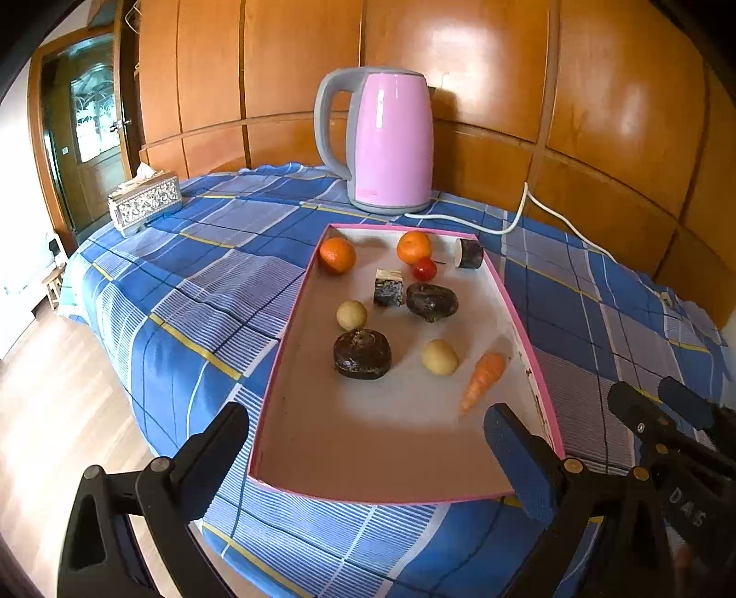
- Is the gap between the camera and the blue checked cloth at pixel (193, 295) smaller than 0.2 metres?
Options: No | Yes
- No
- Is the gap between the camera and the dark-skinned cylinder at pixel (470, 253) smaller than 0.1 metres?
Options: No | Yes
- No
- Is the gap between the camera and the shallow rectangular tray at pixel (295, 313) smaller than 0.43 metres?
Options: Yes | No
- Yes
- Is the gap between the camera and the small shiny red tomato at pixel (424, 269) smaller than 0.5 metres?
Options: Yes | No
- Yes
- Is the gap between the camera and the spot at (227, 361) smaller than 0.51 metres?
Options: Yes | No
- Yes
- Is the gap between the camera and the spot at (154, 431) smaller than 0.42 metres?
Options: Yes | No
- Yes
